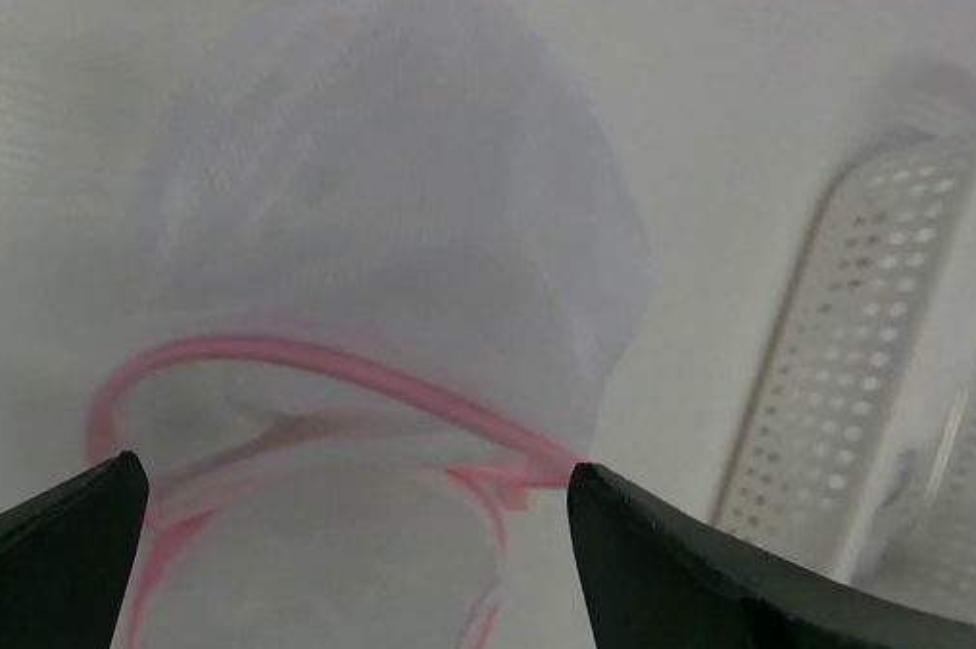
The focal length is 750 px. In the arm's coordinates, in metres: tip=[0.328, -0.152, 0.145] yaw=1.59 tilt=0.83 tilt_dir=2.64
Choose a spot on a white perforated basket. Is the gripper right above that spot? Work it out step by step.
White perforated basket: at (878, 369)
Going straight down, the gripper lands at: (190, 370)
Gap right in the image ~ 0.293 m
Gap up in the image ~ -0.009 m
Image right, in the arm's axes = (cos(yaw), sin(yaw)) = (cos(1.59), sin(1.59)) = (-0.019, 1.000)
Image up, in the arm's axes = (-sin(yaw), cos(yaw)) = (-1.000, -0.019)
Move = gap right * image right + gap up * image up = 0.293 * (-0.019, 1.000) + (-0.009) * (-1.000, -0.019) = (0.003, 0.293) m
Target = tip + move = (0.328, -0.152) + (0.003, 0.293) = (0.331, 0.141) m
Length of the move = sqrt(0.003**2 + 0.293**2) = 0.293 m
Lined up (within 0.02 m)? 0.293 >= 0.02, so no
